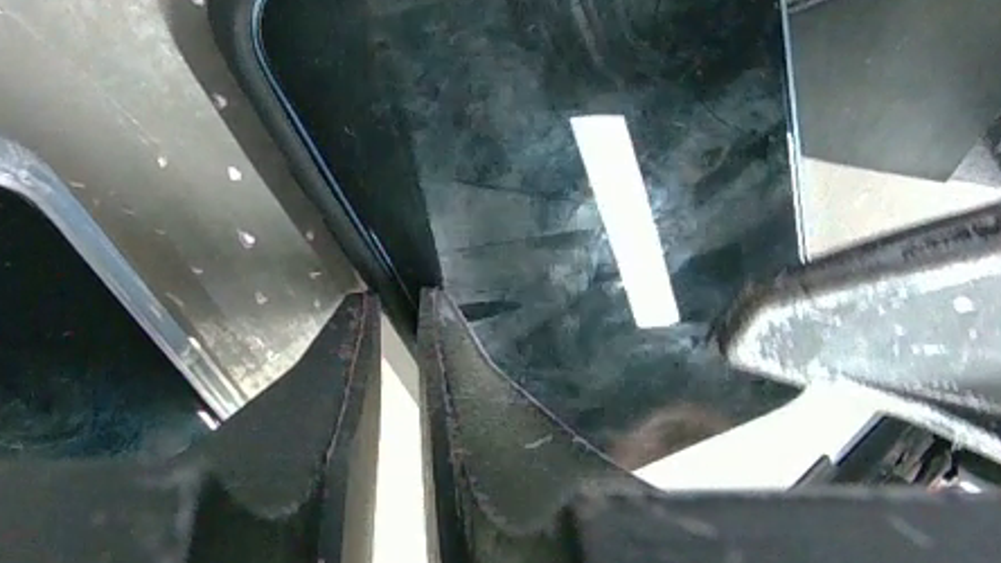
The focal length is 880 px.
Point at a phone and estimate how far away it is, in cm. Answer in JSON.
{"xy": [524, 70], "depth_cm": 12.5}
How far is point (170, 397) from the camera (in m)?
0.126
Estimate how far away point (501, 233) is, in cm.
14.0
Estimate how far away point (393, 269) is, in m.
0.138
